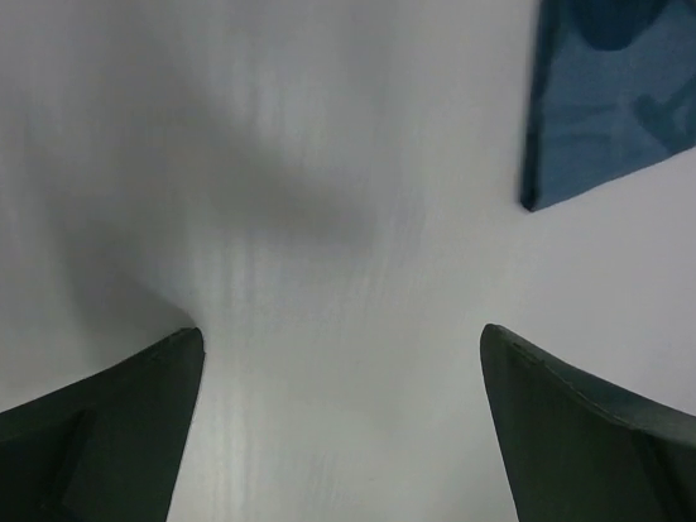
The point at x=389, y=411 appears at a camera distance of 0.204 meters.
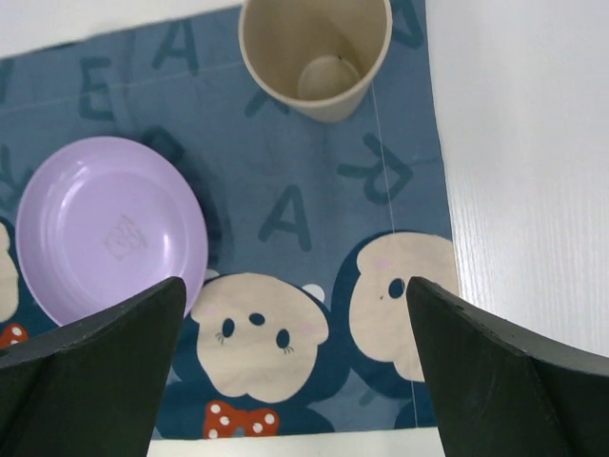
The point at x=356, y=90 appears at a camera distance of 0.210 meters.
